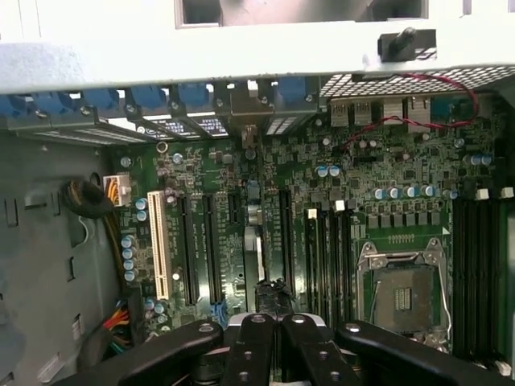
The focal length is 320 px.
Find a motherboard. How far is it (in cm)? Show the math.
Pixel: (352, 224)
Opposite edges: (121, 221), (501, 232)
Size in pixels = √((501 - 121)² + (232 - 221)²) = 380 px
Physical size ≈ 31.5 cm
Depth = focal length · physical size / size in pixels = 320 · 31.5 / 380 = 26.5 cm
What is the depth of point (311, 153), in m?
0.255
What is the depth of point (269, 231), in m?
0.259
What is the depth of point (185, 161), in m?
0.254
